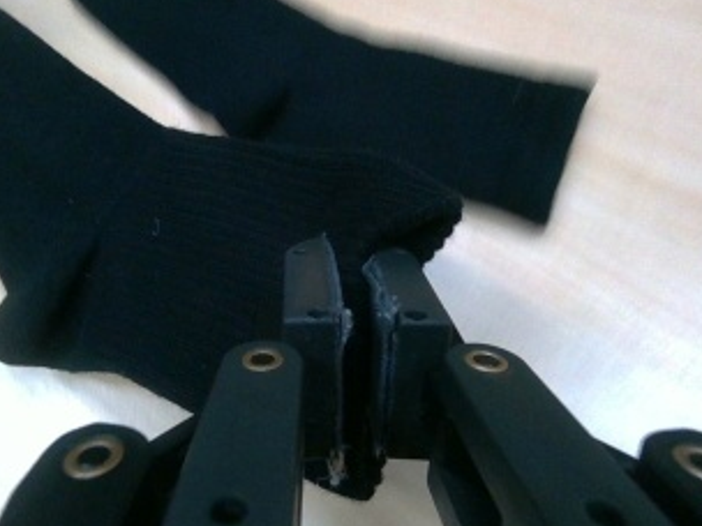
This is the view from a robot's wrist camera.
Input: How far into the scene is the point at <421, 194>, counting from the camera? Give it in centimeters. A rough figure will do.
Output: 11 centimeters.
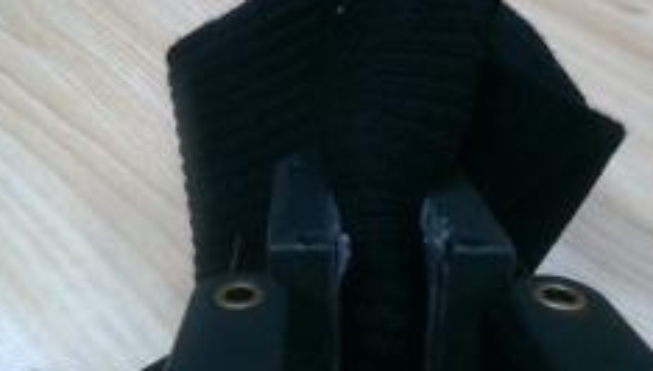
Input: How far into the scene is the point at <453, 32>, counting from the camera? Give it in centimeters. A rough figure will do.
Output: 9 centimeters.
